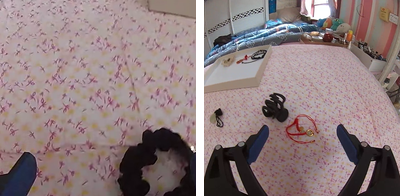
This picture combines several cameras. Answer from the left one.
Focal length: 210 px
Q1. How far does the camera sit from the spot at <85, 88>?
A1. 0.182 m.

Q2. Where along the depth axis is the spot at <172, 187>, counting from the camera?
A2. 0.136 m.

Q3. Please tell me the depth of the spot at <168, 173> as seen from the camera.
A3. 0.142 m.

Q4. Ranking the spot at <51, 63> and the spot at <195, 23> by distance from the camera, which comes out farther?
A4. The spot at <195, 23>.

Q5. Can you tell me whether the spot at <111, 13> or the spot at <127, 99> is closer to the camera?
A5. The spot at <127, 99>.

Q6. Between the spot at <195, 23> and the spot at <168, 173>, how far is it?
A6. 0.195 m.

